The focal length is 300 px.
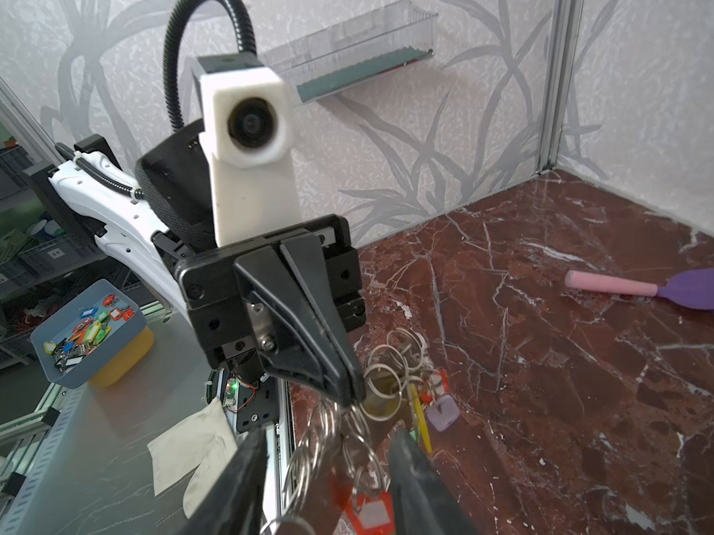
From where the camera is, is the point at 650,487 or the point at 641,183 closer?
the point at 650,487

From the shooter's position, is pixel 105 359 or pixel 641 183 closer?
pixel 105 359

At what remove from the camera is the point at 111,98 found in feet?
1.693

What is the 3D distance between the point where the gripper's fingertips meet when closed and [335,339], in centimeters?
3.3

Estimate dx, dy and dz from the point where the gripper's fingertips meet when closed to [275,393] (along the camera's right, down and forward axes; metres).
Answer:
(-0.127, 0.146, 0.398)

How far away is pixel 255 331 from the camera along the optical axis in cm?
15.4

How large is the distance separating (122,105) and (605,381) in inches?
34.24

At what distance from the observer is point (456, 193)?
0.827 metres

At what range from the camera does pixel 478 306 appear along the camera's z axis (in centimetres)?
54.0

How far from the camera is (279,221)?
0.173 m

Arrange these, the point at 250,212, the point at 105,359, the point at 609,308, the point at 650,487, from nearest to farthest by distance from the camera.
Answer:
the point at 250,212
the point at 650,487
the point at 609,308
the point at 105,359

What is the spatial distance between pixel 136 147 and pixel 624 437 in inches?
34.30

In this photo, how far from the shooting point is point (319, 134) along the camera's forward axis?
655mm

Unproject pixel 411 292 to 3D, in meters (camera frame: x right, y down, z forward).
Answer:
(0.100, 0.045, 0.596)

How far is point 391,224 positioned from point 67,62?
0.725 m

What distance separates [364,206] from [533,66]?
449 mm

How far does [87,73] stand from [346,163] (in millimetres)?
512

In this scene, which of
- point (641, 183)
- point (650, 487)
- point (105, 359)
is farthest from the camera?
point (641, 183)

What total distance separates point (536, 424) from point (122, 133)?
819 millimetres

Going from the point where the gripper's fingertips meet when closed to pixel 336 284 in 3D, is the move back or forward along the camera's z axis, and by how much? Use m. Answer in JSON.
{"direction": "forward", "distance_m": 0.097}

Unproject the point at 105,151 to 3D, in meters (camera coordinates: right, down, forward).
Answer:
(-0.318, -0.137, 0.349)

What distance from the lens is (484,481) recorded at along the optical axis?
14.34 inches

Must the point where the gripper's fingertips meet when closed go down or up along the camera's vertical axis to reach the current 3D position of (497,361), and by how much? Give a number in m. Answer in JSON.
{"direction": "down", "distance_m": 0.077}

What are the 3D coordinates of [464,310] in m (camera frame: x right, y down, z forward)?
(0.178, 0.070, 0.538)

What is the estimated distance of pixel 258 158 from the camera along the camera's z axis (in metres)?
0.130

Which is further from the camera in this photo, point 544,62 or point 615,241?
point 544,62

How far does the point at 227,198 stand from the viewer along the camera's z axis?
147 millimetres
